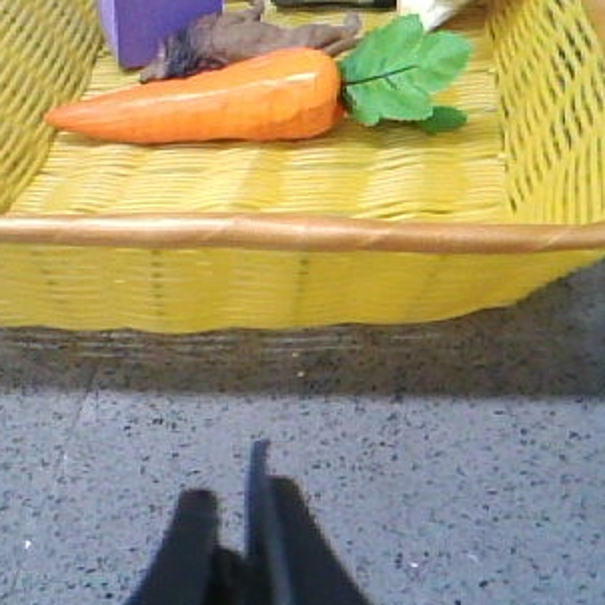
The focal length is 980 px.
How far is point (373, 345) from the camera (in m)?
0.36
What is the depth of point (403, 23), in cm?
44.2
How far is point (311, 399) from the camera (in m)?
0.34
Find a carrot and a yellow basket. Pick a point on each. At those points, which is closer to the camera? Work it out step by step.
Carrot: at (279, 95), depth ≈ 44.1 cm
Yellow basket: at (395, 223), depth ≈ 28.5 cm
Depths: 28.5 < 44.1
Answer: yellow basket
